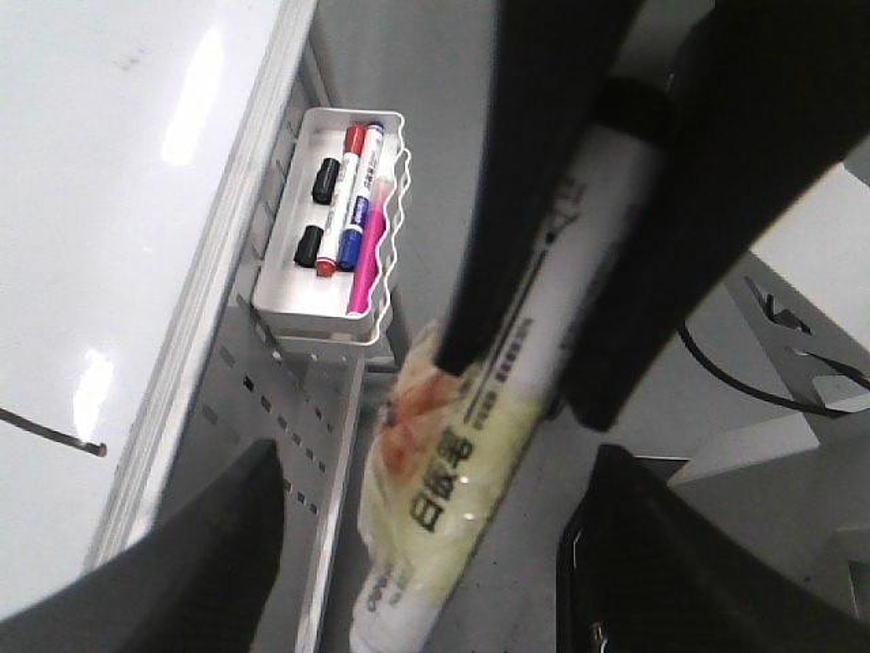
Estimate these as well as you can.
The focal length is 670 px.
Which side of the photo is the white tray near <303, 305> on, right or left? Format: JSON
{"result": "left"}
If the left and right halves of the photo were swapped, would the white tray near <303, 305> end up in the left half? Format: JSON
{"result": "no"}
